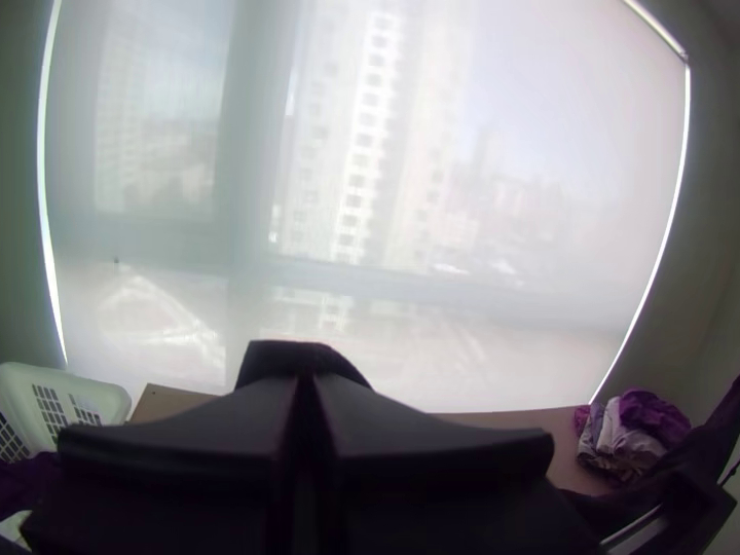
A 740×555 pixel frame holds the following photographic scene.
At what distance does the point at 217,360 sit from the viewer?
0.838 metres

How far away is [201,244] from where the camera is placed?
0.722 metres

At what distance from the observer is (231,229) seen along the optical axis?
2.370ft

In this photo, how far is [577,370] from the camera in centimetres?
107.9

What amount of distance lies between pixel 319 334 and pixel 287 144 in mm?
463

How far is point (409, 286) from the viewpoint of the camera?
865mm

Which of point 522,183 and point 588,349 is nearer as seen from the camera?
point 522,183

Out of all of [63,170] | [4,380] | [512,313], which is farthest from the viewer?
[512,313]

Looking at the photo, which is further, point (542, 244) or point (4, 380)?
point (542, 244)

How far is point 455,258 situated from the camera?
85.4 cm

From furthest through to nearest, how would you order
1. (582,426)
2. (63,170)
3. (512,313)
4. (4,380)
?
(512,313) → (582,426) → (63,170) → (4,380)

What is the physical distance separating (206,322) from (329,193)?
43.0cm

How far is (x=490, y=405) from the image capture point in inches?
42.06

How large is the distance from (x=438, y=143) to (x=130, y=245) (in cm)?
74.4

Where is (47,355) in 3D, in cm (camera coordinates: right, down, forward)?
(-99.2, 24.7, 74.8)

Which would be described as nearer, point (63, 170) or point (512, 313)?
point (63, 170)

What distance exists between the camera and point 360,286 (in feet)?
2.760

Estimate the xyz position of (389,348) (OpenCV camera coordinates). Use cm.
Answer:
(5.3, 18.7, 92.4)

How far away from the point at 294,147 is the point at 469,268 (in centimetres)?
50.6

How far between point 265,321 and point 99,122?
0.632m

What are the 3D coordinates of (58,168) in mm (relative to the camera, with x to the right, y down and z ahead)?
(-735, -280, 578)

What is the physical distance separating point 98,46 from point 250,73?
389 millimetres

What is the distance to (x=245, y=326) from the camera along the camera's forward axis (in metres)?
0.820
